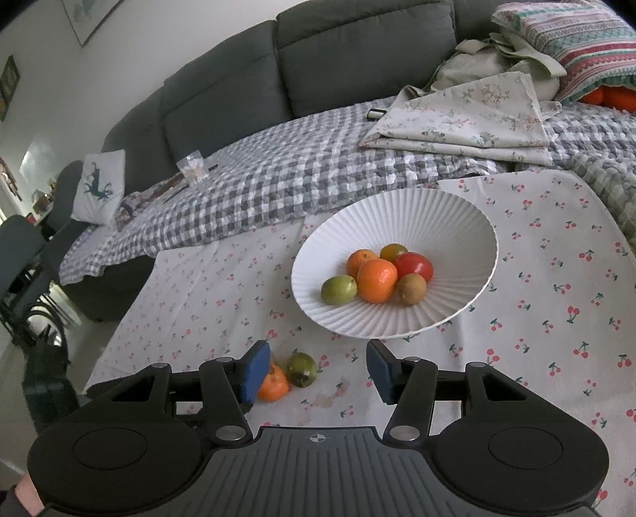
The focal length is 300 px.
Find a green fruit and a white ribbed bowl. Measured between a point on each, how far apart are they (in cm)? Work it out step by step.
Green fruit: pixel (338, 289), depth ≈ 26.9 cm
White ribbed bowl: pixel (438, 225), depth ≈ 31.4 cm
Offset in the image plane ≈ 13.6 cm
Depth offset = 31.4 - 26.9 = 4.5 cm
Distance = √(offset in the image plane² + depth offset²) = √(13.6² + 4.5²) = 14.3 cm
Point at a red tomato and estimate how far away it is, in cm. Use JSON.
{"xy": [409, 263], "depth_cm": 27.3}
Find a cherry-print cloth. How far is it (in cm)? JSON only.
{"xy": [553, 320], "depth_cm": 19.6}
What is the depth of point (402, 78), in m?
0.680
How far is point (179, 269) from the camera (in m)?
0.553
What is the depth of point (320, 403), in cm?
24.5
